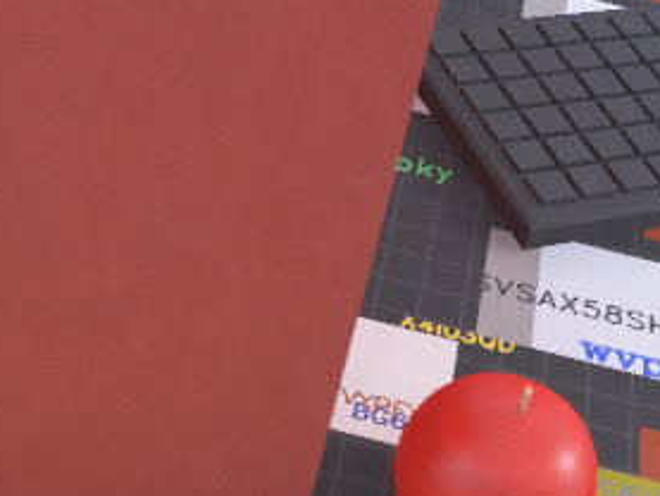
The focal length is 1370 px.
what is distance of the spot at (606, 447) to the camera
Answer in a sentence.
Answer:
It's 46.3 cm away.
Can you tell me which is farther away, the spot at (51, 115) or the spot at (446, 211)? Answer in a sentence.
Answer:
The spot at (446, 211) is farther.
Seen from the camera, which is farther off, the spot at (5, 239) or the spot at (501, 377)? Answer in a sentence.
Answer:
The spot at (501, 377) lies farther out.
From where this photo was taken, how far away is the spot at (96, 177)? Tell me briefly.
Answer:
30.6 cm or so.
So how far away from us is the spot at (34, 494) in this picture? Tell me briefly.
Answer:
Roughly 38.3 cm.
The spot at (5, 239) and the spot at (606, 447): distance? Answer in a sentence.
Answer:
I get 23.4 cm.
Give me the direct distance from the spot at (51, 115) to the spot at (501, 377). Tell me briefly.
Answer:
17.1 cm
